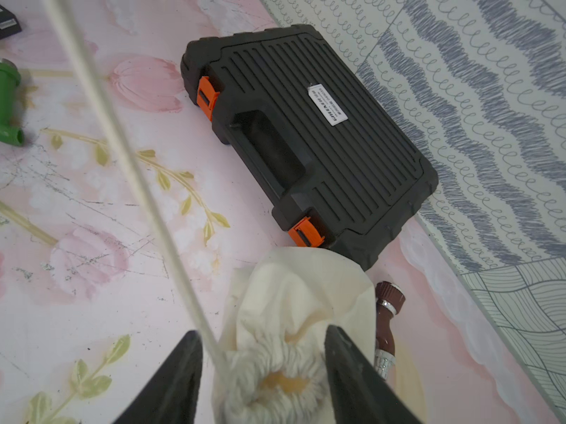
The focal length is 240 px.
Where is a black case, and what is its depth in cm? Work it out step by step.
Position in the image: (348, 174)
Edges: (221, 38), (392, 239)
Span in the image = √((392 − 221)² + (239 − 38)²) = 264 px
Real span ≈ 35.3 cm
Depth = focal length × real span / span in the image = 240 × 35.3 / 264 = 32.1 cm
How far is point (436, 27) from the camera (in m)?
0.357
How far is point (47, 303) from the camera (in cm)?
22.7
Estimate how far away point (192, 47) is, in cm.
32.4
